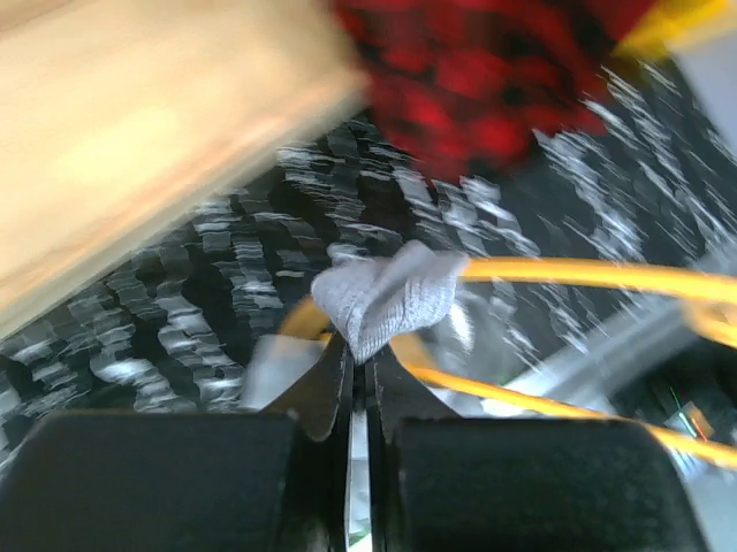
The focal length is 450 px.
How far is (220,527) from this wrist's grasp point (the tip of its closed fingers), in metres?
0.113

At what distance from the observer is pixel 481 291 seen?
0.465 metres

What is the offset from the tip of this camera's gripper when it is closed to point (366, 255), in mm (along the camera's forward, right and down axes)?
(291, -1, -43)

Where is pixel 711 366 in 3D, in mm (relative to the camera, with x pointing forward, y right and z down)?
(441, 339, 86)

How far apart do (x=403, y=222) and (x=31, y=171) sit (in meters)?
0.332

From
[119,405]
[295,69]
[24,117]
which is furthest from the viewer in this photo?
[295,69]

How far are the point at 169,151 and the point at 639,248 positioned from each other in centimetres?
52.6

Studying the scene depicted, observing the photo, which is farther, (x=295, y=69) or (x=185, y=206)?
(x=295, y=69)

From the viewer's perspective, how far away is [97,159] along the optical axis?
0.389 meters

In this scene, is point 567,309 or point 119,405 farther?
point 567,309

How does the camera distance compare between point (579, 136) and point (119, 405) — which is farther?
point (579, 136)

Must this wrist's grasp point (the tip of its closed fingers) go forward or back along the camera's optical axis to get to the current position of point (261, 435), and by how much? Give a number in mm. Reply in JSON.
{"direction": "back", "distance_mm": 108}

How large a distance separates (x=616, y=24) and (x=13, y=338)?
557 millimetres

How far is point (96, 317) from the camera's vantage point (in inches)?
14.45

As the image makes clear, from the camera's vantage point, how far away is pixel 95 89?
402mm

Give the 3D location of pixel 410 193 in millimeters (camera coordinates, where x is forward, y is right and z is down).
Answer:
(468, 42, -90)

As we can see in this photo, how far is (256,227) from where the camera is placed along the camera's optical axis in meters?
0.418

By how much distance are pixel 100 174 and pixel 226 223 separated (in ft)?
0.370

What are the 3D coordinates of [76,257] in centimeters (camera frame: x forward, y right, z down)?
(34.6, -22.8, -1.8)

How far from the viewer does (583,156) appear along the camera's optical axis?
1.774ft

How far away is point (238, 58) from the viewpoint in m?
0.445

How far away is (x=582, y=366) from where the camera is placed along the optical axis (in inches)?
18.81

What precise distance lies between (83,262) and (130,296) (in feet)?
0.144

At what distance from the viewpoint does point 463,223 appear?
0.476m

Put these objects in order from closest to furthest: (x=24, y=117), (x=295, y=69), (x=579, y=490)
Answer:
(x=579, y=490) < (x=24, y=117) < (x=295, y=69)

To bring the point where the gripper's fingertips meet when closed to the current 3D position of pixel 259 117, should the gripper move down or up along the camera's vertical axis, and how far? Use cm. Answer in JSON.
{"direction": "up", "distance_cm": 16.1}

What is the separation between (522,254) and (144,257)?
0.375m
